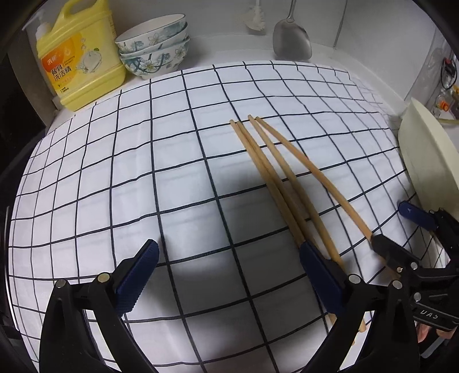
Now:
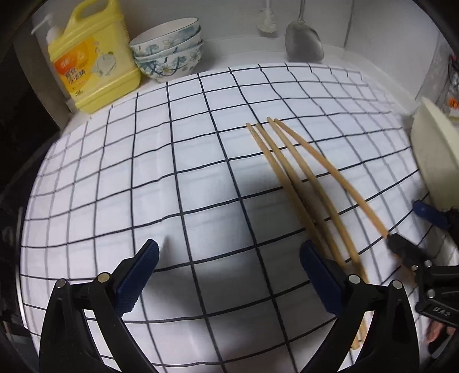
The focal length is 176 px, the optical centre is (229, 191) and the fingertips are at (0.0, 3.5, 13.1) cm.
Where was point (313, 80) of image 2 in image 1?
[299, 79]
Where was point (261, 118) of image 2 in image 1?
[242, 116]
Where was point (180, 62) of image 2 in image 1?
[164, 59]
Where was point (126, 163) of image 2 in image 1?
[107, 161]
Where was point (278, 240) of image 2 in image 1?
[257, 240]
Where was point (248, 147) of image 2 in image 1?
[226, 145]
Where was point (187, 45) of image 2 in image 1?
[172, 41]
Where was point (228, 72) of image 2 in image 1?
[212, 69]
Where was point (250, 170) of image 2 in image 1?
[227, 169]
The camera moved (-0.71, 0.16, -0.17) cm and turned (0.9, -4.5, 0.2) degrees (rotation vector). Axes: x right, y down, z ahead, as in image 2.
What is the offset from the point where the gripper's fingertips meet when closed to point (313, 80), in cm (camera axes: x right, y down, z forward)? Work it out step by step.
Match in image 1: (299, 79)
Lens distortion: too large to triangulate
Depth by eye ≈ 21.6 cm
Right of the camera ≈ 13.4 cm
Down from the camera ≈ -17.7 cm
Offset = (right, down, depth) - fingertips = (13.4, -17.7, 21.6) - (0.0, 3.5, 13.1) = (13.4, -21.2, 8.5) cm
Would the fingertips close on that exact spot? no
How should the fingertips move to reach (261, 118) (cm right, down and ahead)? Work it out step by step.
Match in image 1: (242, 116)
Lens distortion: small
Corrected for the turn = (242, 116) rotated by (-0.9, 4.5, -0.2) degrees = (256, 119)
Disparity in x = 256 - 261 = -5 px, too small to triangulate
Depth by eye ≈ 18.0 cm
Right of the camera ≈ 3.5 cm
Down from the camera ≈ -8.1 cm
Offset = (right, down, depth) - fingertips = (3.5, -8.1, 18.0) - (0.0, 3.5, 13.1) = (3.5, -11.6, 4.9) cm
Would the fingertips close on that exact spot? no
